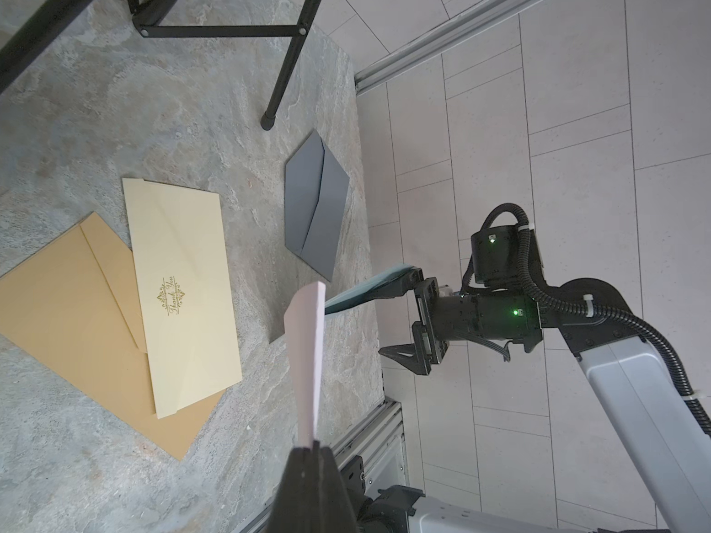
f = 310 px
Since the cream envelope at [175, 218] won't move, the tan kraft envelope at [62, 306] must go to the right in the image to meet it.
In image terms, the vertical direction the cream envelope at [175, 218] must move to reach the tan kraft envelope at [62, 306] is down.
